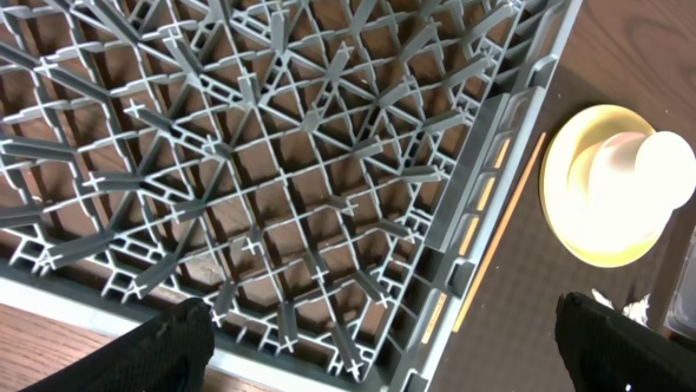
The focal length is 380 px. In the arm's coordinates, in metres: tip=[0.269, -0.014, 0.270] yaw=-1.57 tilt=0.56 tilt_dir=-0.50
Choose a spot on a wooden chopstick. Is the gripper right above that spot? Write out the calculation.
Wooden chopstick: at (536, 151)
Spot straight below the gripper: (294, 223)
Offset right in the image ≈ 0.264 m
Offset up in the image ≈ 0.077 m
Image right, in the arm's axes = (cos(yaw), sin(yaw)) = (cos(-1.57), sin(-1.57)) = (0.001, -1.000)
Image up, in the arm's axes = (-sin(yaw), cos(yaw)) = (1.000, 0.001)
Move = offset right × image right + offset up × image up = 0.264 × (0.001, -1.000) + 0.077 × (1.000, 0.001) = (0.077, -0.264) m
Target = tip + move = (0.269, -0.014) + (0.077, -0.264) = (0.346, -0.278) m
Distance to move = √(0.077² + (-0.264)²) = 0.275 m
Lined up (within 0.02 m)? 0.275 ≥ 0.02, so no
